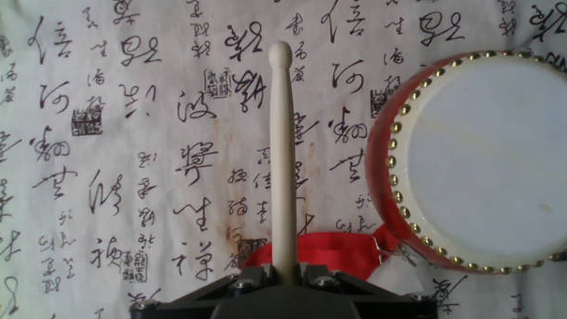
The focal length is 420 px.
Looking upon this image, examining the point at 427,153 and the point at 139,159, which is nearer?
the point at 427,153

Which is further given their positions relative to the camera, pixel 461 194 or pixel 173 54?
pixel 173 54

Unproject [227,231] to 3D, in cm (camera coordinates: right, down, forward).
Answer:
(-5.7, 7.3, 43.1)

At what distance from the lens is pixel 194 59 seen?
0.439m

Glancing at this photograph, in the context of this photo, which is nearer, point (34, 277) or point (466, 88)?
point (466, 88)

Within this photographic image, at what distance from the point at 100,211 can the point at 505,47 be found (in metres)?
0.435

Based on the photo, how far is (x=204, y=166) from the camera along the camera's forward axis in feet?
1.428

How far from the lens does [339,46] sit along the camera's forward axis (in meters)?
0.428

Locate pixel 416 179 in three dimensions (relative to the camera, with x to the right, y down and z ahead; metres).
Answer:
(0.097, 0.015, 0.308)

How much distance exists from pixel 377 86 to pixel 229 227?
0.678ft

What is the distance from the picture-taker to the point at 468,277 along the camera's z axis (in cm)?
41.2

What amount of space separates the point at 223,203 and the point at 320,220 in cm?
9.9

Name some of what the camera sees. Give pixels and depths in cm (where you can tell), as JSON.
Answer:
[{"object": "drum", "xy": [486, 159], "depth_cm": 30.4}, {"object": "stick", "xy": [283, 159]}]

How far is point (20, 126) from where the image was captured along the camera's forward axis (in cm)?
44.8

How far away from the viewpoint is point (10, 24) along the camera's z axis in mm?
449

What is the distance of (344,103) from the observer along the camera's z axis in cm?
42.7

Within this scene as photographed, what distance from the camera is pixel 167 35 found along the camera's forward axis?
0.441 meters

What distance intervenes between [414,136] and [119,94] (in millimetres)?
300
